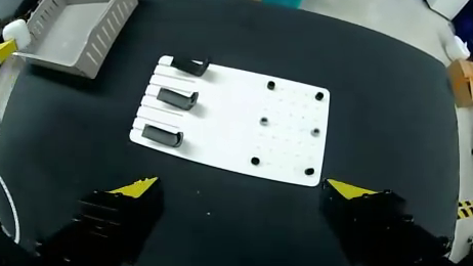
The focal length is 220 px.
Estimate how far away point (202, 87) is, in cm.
34.0
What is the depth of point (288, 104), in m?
0.331
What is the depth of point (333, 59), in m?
0.375
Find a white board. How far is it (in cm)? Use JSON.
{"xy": [225, 134], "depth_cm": 31.2}
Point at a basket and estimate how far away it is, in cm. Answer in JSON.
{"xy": [76, 25], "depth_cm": 42.0}
